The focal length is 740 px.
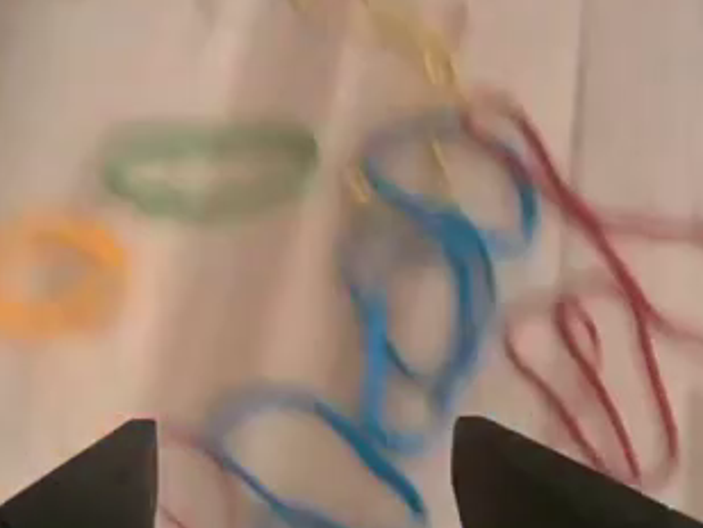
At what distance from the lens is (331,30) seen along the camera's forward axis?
0.297m

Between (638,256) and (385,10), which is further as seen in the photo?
(385,10)

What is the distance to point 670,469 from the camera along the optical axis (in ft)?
0.778

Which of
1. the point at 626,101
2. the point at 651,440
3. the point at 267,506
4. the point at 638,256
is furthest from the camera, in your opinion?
the point at 626,101

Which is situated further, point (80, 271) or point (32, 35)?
point (32, 35)

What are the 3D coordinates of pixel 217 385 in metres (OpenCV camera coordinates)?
(-0.044, 0.039, 0.233)

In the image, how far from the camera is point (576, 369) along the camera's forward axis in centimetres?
24.8

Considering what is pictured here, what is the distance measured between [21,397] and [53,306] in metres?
0.033

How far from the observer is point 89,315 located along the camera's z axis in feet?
0.781

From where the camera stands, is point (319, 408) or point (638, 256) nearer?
point (319, 408)

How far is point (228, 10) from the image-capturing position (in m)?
0.298

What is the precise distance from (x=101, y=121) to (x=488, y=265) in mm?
150

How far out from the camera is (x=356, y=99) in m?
0.285

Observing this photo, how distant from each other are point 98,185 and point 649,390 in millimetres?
198

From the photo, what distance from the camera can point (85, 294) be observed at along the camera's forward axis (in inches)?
9.48

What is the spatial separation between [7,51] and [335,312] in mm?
167

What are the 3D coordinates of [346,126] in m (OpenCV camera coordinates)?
(-0.003, -0.050, 0.279)

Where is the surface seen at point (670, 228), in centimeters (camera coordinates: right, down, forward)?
(10.8, -1.1, 27.3)

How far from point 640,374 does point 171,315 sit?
15.3cm

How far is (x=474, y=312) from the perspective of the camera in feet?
0.828

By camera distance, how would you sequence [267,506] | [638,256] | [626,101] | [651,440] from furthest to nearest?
[626,101], [638,256], [651,440], [267,506]

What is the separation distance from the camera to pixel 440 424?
235 millimetres

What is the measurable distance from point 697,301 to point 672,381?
0.100ft
